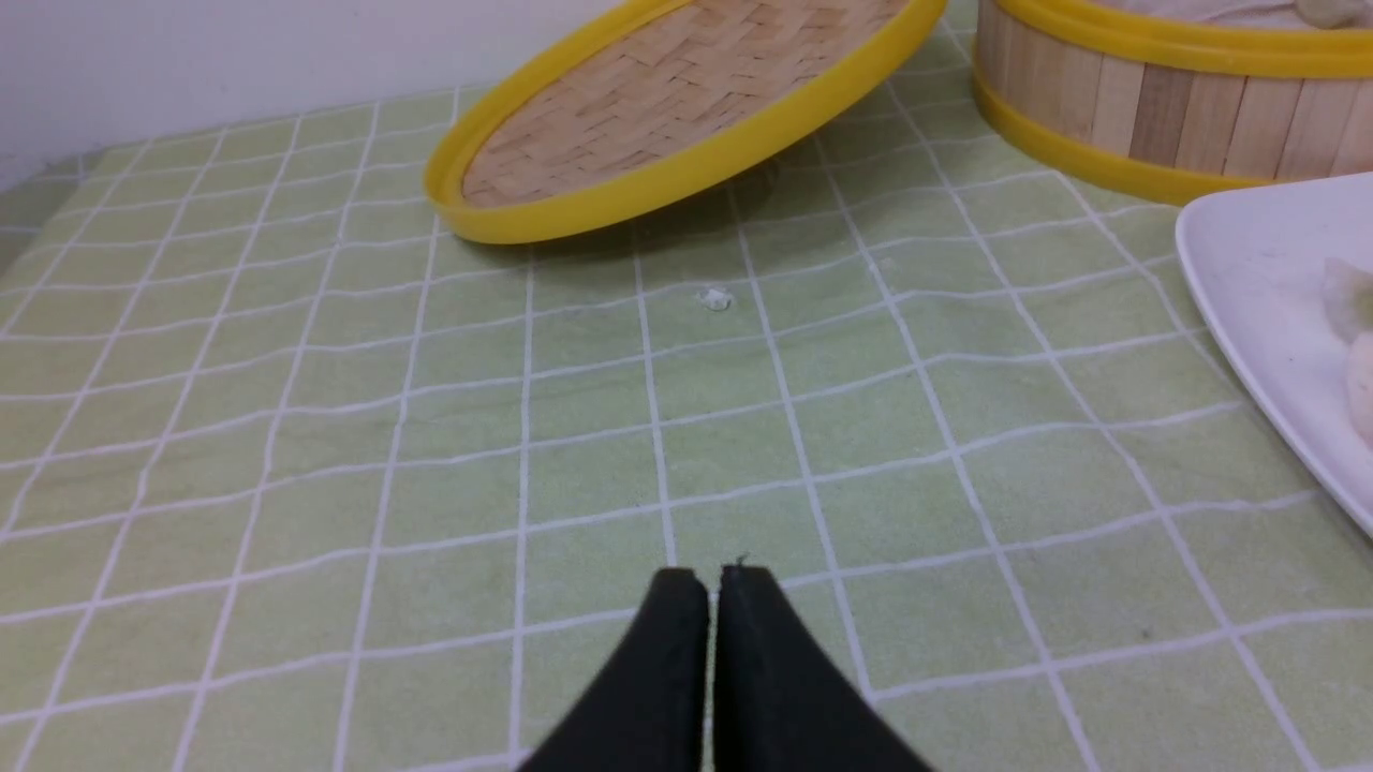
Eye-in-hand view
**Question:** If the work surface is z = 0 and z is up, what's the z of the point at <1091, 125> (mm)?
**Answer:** Its height is 25mm.

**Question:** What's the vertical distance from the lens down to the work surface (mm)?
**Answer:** The camera is at 236mm.

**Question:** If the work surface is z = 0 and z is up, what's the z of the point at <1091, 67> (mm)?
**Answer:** It's 51mm up.

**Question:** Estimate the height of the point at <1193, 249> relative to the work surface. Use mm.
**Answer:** It's 24mm up.

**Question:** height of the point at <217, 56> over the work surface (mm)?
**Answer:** Its height is 40mm.

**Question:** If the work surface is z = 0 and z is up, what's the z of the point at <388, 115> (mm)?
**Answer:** Its height is 0mm.

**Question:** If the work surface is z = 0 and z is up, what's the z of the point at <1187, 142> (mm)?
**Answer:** It's 27mm up.

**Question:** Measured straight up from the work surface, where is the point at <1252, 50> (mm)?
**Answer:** It's 67mm up.

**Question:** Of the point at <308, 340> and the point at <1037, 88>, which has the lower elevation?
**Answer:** It's the point at <308, 340>.

